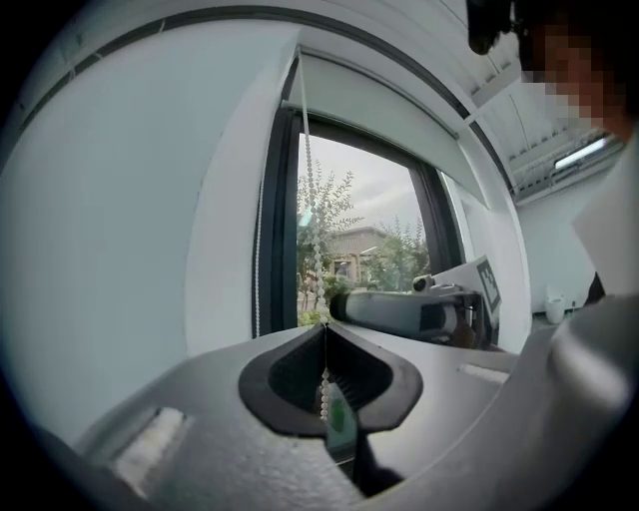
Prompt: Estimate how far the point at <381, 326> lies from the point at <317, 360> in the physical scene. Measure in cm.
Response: 5.1cm

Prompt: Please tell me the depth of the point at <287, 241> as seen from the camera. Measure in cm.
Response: 32.4cm

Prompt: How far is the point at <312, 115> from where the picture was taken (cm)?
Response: 42.9cm

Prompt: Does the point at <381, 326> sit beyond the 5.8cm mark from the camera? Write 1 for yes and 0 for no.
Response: 1

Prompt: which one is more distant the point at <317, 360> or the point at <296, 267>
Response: The point at <296, 267>

